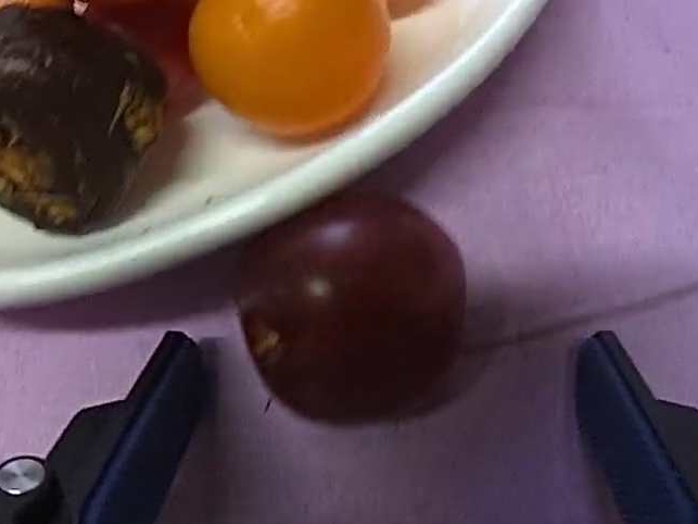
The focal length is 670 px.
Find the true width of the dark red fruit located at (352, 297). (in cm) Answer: 3.6
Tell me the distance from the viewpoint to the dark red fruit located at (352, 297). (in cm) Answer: 9.7
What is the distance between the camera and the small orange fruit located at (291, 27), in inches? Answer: 4.3
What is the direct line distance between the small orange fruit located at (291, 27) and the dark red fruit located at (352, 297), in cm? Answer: 4.6
